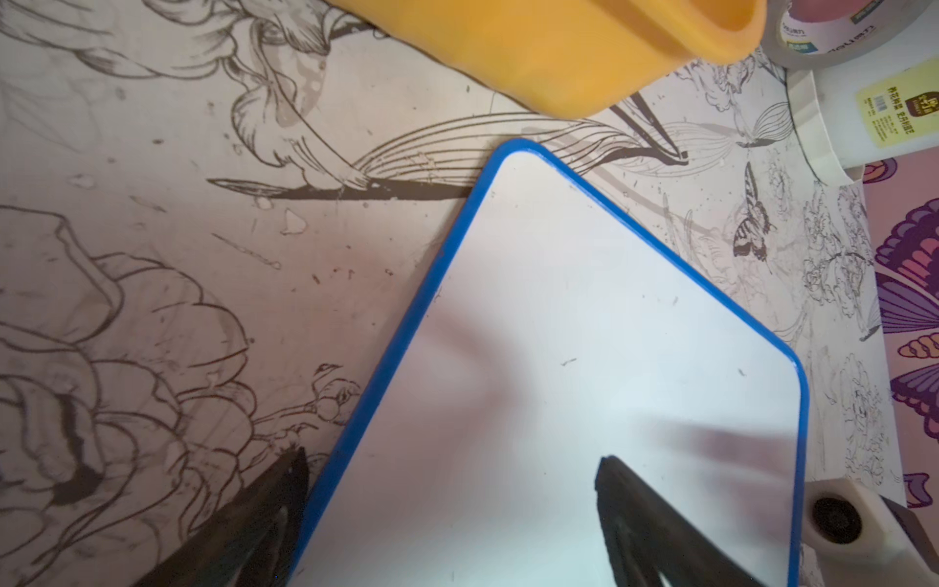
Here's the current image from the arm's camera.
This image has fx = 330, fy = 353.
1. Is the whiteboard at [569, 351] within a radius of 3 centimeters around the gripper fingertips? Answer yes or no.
No
